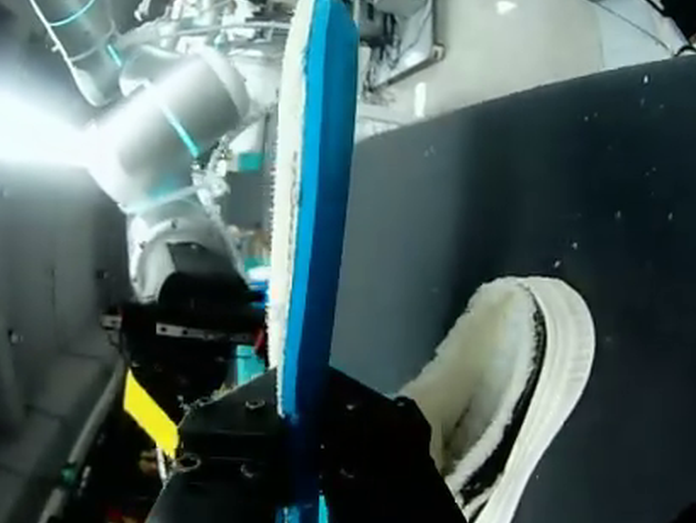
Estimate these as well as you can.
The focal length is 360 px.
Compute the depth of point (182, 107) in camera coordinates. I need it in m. About 0.283 metres
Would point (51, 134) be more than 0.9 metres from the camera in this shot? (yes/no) Yes
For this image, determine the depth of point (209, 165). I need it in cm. About 33.8 centimetres
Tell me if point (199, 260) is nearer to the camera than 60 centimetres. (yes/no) Yes
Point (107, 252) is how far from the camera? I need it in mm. About 5283 millimetres
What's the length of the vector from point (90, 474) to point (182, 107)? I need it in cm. About 425.7 centimetres
